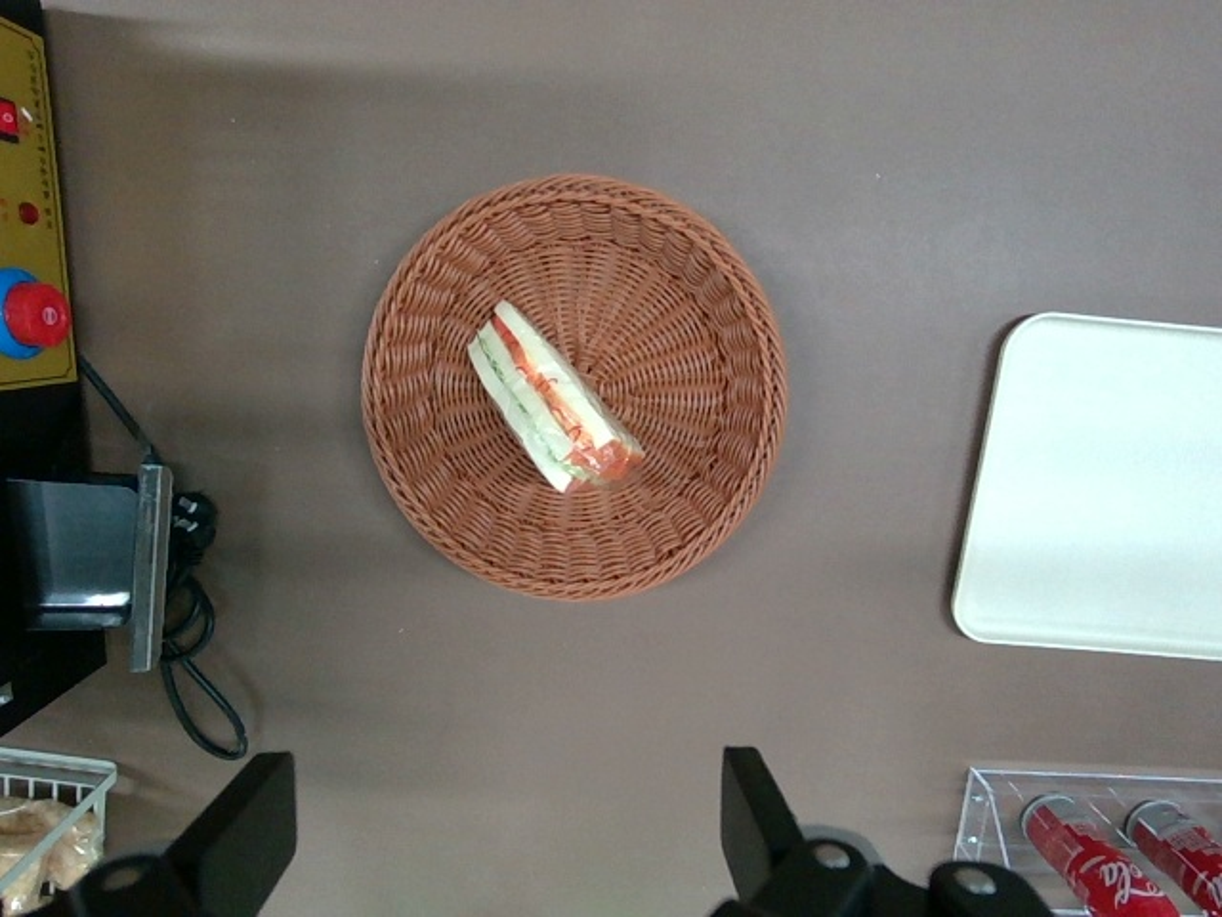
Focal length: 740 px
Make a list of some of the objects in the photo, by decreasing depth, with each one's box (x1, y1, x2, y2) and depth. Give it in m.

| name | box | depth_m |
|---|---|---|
| clear plastic bin | [953, 768, 1222, 917] | 0.641 |
| white plastic basket | [0, 749, 116, 894] | 0.618 |
| white rectangular tray | [953, 313, 1222, 659] | 0.589 |
| red soda can | [1022, 795, 1178, 917] | 0.565 |
| brown wicker basket | [363, 176, 787, 600] | 0.541 |
| wrapped sandwich | [468, 300, 643, 493] | 0.450 |

